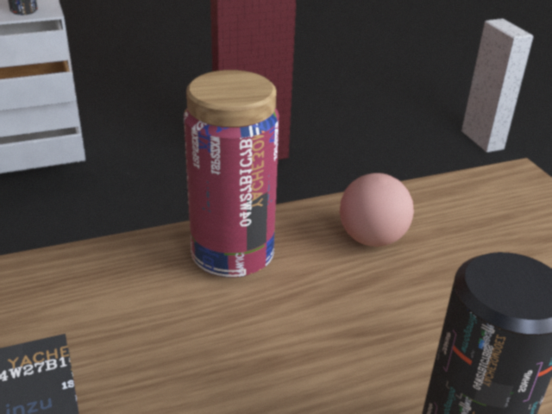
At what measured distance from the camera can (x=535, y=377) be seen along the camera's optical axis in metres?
0.298

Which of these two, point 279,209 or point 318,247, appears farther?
point 279,209

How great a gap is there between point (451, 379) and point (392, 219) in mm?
197

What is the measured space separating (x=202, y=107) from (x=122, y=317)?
0.509 feet

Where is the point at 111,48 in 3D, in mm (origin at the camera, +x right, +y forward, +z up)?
(-750, 3097, 722)

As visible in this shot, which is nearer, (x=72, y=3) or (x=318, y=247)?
(x=318, y=247)

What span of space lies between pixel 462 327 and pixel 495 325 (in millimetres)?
18

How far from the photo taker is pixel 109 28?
3307 millimetres

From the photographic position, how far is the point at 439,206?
584 mm

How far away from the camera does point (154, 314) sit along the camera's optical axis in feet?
1.530

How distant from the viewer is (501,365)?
29.3 centimetres

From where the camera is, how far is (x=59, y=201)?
6.885 ft

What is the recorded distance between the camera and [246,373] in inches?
16.76

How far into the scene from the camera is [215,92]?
43.3cm

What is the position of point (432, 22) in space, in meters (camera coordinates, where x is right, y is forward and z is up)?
(0.809, 3.506, 0.952)

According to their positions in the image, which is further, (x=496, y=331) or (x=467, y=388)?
(x=467, y=388)
